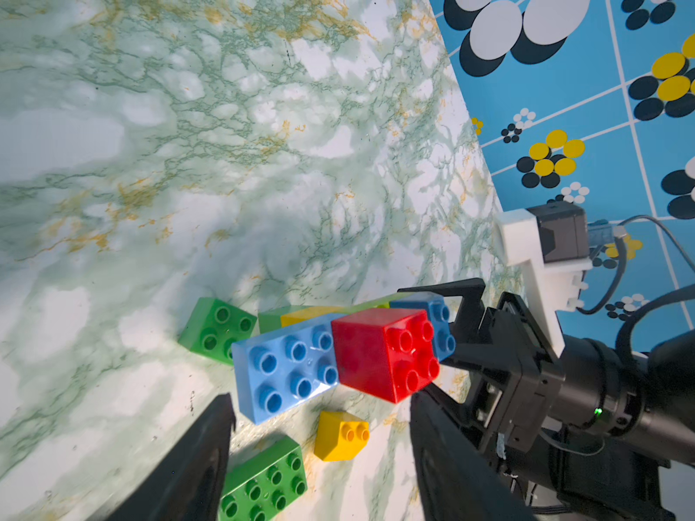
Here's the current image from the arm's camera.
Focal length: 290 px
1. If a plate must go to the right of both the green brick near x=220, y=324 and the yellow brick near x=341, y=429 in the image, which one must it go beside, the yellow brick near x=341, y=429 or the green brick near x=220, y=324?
The yellow brick
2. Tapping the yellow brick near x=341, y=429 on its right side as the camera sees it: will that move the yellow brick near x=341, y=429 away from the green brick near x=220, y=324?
No
